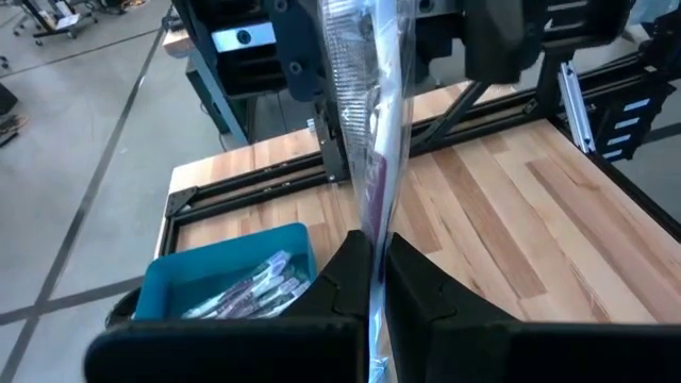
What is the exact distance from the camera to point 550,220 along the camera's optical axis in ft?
1.659

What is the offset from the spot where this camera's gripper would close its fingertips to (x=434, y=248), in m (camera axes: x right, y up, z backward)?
(0.128, -0.062, -0.407)

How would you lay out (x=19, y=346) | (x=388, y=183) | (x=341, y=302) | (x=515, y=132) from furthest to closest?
1. (x=19, y=346)
2. (x=515, y=132)
3. (x=388, y=183)
4. (x=341, y=302)

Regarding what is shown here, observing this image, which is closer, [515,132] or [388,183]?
[388,183]

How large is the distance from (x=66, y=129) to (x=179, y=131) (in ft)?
4.090

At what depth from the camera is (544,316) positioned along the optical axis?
42.2 centimetres

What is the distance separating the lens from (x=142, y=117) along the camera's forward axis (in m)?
2.848

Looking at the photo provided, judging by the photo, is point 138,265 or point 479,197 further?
point 138,265

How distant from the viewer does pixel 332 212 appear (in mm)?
607

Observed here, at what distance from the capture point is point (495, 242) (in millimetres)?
503

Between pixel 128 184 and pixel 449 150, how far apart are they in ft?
7.548

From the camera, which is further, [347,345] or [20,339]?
[20,339]

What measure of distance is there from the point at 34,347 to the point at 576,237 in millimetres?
2159

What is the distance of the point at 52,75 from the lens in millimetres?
3886

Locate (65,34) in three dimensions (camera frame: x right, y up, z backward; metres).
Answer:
(-3.926, 2.267, -4.833)

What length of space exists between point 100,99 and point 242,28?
153.62 inches

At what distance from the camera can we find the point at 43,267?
1.911 metres

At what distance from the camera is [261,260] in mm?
552

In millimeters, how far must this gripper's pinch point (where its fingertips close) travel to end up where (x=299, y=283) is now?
416

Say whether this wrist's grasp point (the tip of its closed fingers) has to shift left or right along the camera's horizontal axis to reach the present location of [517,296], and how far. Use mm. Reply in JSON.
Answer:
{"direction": "right", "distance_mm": 218}

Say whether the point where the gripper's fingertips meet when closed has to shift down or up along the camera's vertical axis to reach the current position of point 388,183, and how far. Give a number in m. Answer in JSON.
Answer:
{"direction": "up", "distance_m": 0.023}

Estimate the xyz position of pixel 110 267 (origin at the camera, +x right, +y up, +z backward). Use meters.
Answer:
(-1.228, -0.386, -1.805)

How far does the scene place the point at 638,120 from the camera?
68.1 cm

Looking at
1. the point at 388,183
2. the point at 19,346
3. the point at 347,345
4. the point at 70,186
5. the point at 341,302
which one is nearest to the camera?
the point at 347,345

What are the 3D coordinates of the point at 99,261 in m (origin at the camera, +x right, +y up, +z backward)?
(-1.318, -0.362, -1.852)

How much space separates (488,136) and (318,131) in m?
0.329

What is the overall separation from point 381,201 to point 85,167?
308.3cm
